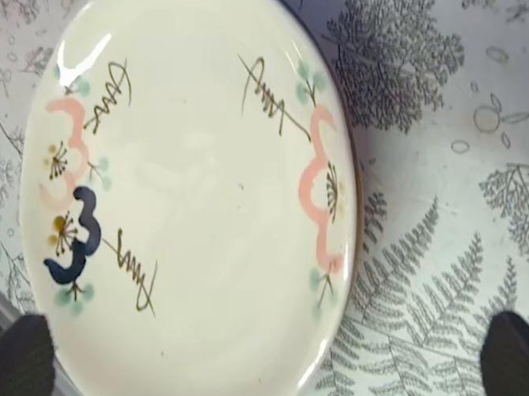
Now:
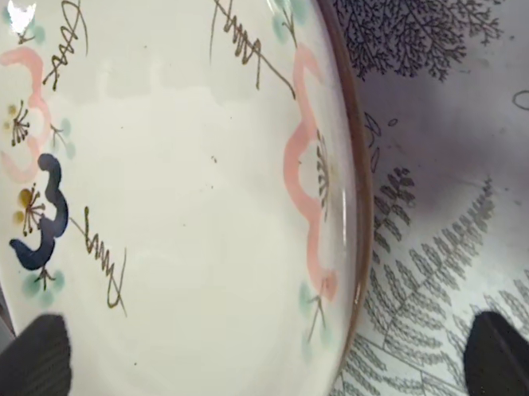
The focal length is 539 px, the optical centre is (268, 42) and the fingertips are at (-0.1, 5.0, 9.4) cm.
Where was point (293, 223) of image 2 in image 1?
[305, 228]
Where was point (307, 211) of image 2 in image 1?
[317, 218]
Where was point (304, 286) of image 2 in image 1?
[314, 271]
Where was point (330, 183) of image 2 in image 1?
[338, 196]
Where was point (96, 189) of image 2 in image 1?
[129, 214]
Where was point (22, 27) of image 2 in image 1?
[69, 81]
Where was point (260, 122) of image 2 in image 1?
[281, 157]
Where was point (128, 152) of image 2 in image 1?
[162, 182]
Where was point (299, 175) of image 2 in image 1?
[312, 193]
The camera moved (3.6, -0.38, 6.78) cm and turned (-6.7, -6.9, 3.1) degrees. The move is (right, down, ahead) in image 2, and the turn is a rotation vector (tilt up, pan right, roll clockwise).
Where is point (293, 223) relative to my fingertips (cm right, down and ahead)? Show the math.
Match in image 1: (305, 228)
Lens distortion: small
Without the rotation = (305, 228) rotated by (6.7, 6.9, -3.1) degrees = (377, 158)
Disparity in x = 377 - 293 = 84 px
Pixels from centre = 377 - 268 = 109 px
Depth = (focal length · move right - pixels from centre · move ahead) / disparity = (539 · 3.6 - 109 · 6.78) / 84 = (1940.4 - 739.02) / 84 = 1201.38 / 84 = 14.3 cm
Right of the camera ≈ 0.7 cm
Down from the camera ≈ 4.5 cm
Offset = (right, down, depth) - fingertips = (0.7, 4.5, 14.3) - (-0.1, 5.0, 9.4) = (0.8, -0.5, 4.9) cm
Would closing now pinch that exact spot? no
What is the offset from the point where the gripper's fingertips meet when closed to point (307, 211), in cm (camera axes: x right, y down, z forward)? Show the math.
Match in image 1: (317, 218)
Lens distortion: small
Without the rotation = (317, 218) rotated by (6.7, 6.9, -3.1) degrees = (389, 149)
Disparity in x = 389 - 307 = 82 px
Pixels from centre = 389 - 268 = 121 px
Depth = (focal length · move right - pixels from centre · move ahead) / disparity = (539 · 3.6 - 121 · 6.78) / 82 = (1940.4 - 820.38) / 82 = 1120.02 / 82 = 13.7 cm
Right of the camera ≈ 1.0 cm
Down from the camera ≈ 4.0 cm
Offset = (right, down, depth) - fingertips = (1.0, 4.0, 13.7) - (-0.1, 5.0, 9.4) = (1.1, -1.0, 4.3) cm
Would closing now pinch that exact spot? no
